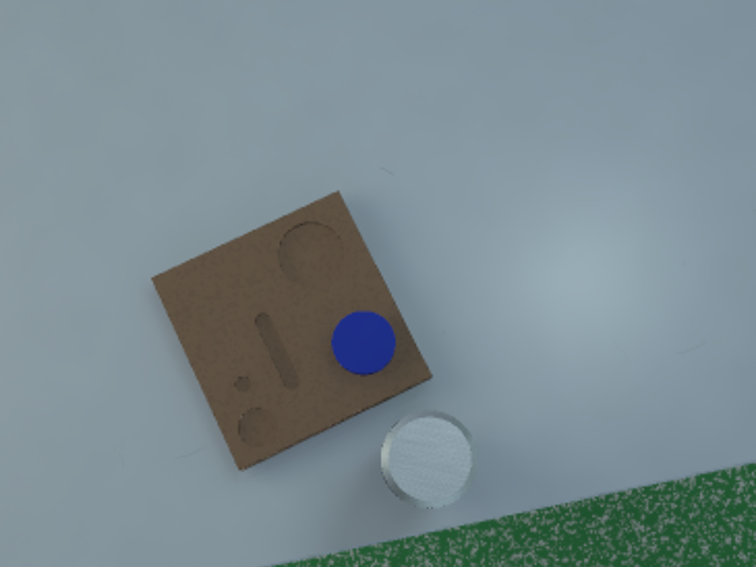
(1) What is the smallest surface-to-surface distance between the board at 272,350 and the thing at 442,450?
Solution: 2.4 cm
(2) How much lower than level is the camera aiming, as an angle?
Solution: 76 degrees
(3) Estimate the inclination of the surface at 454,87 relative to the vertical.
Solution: 90 degrees
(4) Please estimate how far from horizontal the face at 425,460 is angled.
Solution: 0 degrees
